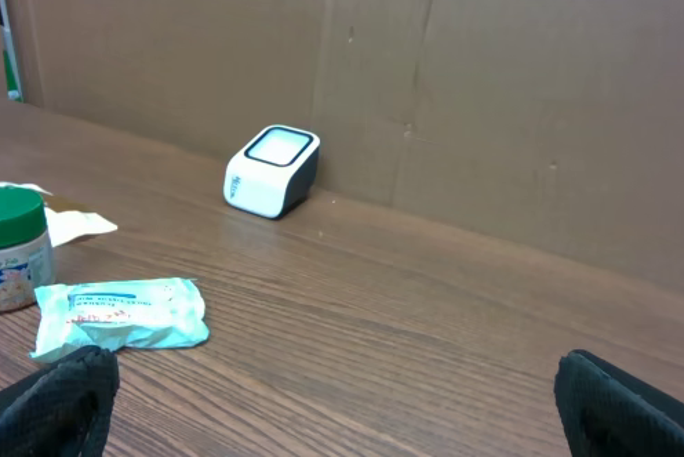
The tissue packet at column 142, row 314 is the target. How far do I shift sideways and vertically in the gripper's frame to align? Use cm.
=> 15.8 cm to the left; 14.8 cm down
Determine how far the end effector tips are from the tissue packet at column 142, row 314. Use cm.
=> approx 29.9 cm
